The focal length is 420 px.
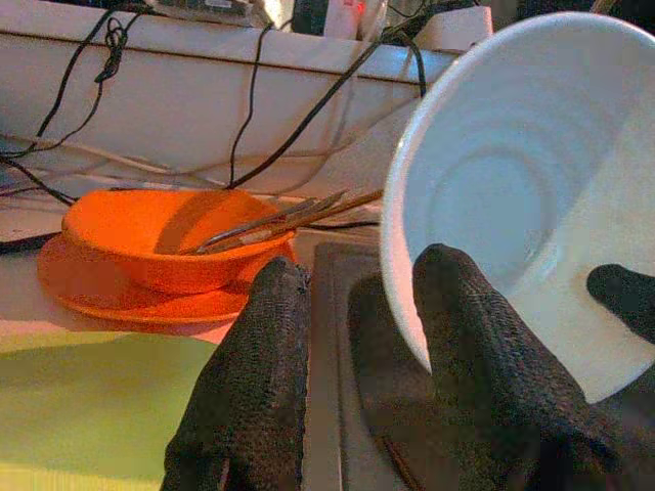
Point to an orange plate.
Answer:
(101,292)

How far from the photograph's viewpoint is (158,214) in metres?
0.411

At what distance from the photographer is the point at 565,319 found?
0.615ft

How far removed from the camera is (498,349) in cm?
6.6

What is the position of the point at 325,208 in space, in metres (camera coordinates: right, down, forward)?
(-0.004, -0.038, 0.382)

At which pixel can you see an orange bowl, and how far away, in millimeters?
(169, 240), 408 millimeters

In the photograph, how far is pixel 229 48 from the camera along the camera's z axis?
0.468 meters

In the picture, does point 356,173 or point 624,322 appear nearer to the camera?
point 624,322

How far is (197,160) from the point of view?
518 millimetres

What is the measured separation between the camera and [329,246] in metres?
0.503

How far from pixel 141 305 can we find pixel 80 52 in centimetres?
33.4

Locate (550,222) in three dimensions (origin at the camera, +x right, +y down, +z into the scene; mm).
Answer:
(100, -12, 187)

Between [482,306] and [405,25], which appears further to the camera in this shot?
[405,25]

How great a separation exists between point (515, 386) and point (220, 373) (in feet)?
0.147

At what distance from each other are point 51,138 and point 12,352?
347 mm

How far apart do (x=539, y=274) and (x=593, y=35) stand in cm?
10.2

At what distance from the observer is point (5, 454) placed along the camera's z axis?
0.199 metres

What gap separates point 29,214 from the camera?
1.498ft

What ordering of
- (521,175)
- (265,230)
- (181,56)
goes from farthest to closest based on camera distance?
(181,56)
(265,230)
(521,175)
